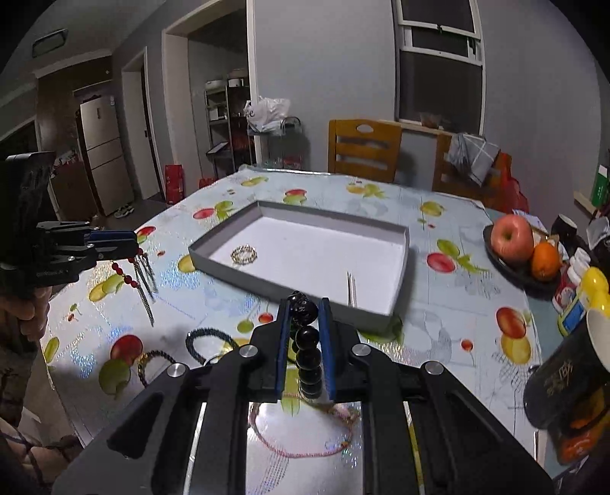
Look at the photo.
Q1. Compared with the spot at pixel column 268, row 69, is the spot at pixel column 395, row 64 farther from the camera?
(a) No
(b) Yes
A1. (a) No

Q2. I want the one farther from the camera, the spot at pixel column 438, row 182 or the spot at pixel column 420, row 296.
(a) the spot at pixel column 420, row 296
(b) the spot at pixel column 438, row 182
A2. (b) the spot at pixel column 438, row 182

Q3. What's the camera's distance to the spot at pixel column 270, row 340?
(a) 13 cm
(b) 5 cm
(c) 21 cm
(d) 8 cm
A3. (d) 8 cm

